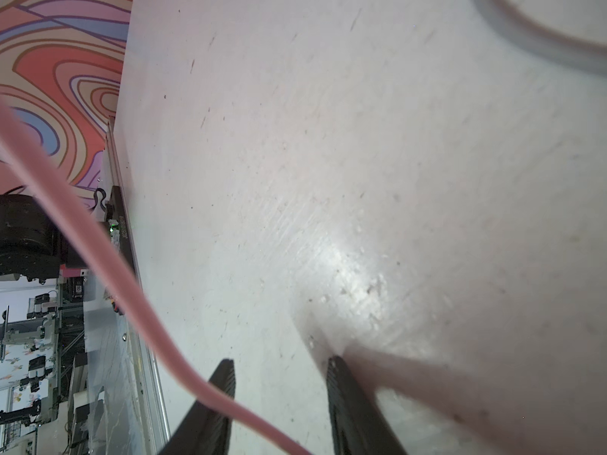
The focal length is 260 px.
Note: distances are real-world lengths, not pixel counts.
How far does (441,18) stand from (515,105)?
3.4 cm

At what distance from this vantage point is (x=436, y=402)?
76mm

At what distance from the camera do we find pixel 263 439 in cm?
12.8

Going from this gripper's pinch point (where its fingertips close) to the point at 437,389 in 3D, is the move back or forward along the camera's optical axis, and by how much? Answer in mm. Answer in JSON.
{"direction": "back", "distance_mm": 18}

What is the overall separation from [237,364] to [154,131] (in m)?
0.25

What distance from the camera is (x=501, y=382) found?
0.219 feet

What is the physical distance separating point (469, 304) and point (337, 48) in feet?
0.31

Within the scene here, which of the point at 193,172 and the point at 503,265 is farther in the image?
the point at 193,172

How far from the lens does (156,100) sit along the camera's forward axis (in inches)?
10.77

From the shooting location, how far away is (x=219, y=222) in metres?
0.17

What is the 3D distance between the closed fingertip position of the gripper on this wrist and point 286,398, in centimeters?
3.3

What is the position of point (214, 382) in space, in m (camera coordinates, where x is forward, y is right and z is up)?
(0.077, -0.028, -0.045)

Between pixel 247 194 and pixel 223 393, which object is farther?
pixel 247 194

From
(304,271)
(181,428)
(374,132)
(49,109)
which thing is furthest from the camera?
(49,109)

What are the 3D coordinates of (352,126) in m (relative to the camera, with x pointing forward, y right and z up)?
(0.097, 0.018, 0.035)

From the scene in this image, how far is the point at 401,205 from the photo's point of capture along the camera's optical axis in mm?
84

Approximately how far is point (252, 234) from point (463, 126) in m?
0.10

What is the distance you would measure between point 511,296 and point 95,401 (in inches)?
27.94

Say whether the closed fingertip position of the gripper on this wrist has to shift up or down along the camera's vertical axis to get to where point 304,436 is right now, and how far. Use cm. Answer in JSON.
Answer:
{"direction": "down", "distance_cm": 3.3}

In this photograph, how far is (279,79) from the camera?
12.7cm

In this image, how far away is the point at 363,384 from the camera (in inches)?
3.61

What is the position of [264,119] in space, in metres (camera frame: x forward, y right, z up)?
(0.134, -0.022, 0.054)

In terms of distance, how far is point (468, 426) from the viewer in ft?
0.23

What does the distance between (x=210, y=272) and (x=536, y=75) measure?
0.565 feet

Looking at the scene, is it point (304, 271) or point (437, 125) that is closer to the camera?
point (437, 125)

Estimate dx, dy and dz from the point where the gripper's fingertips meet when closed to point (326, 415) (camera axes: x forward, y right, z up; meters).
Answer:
(0.008, 0.018, -0.019)

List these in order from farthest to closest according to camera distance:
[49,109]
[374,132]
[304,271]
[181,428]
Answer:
[49,109]
[304,271]
[374,132]
[181,428]
